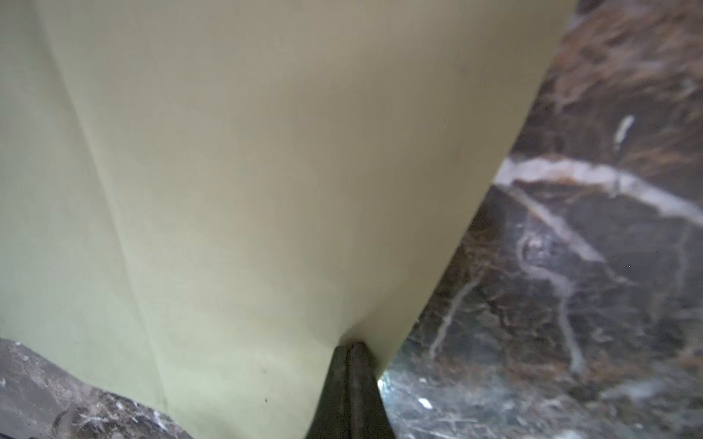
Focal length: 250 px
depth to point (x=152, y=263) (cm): 10
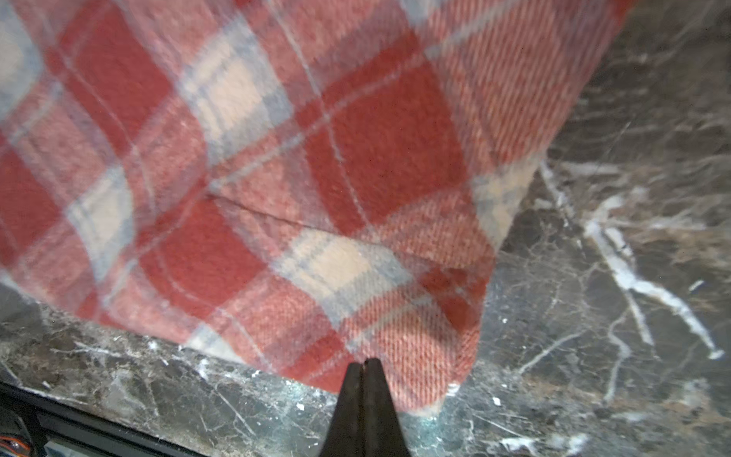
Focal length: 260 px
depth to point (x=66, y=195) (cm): 14
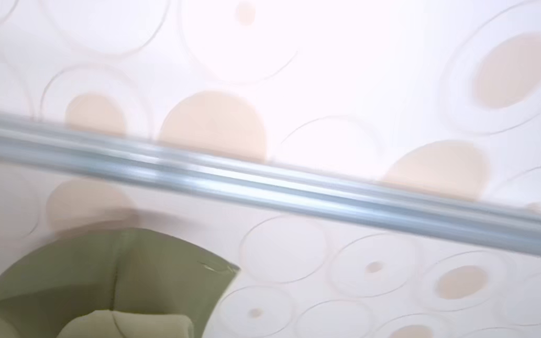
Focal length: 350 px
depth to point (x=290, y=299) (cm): 47
